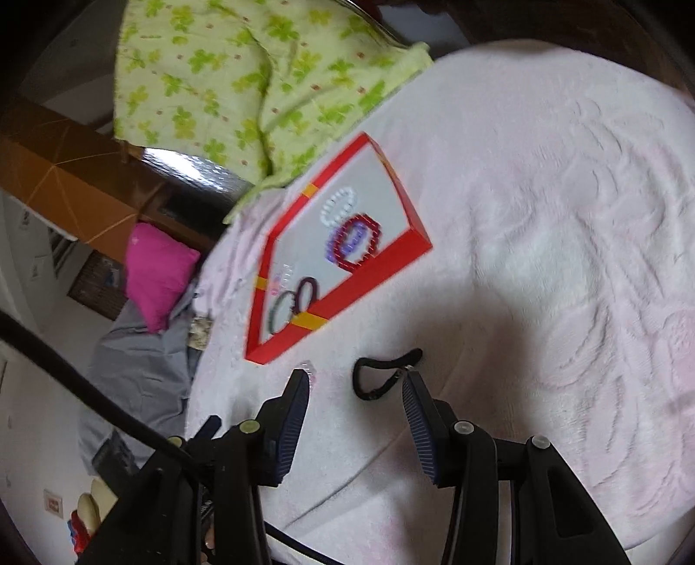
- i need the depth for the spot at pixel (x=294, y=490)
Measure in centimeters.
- 21.1cm.
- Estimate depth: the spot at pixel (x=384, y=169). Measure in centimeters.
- It's roughly 30.1cm from the lens.
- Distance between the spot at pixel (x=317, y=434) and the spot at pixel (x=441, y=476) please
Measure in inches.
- It's about 6.9in.
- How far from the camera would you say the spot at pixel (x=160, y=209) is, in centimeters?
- 84.8cm or so.
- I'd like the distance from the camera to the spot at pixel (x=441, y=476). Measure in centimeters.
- It's about 6.4cm away.
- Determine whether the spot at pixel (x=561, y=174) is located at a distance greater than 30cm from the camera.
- nope
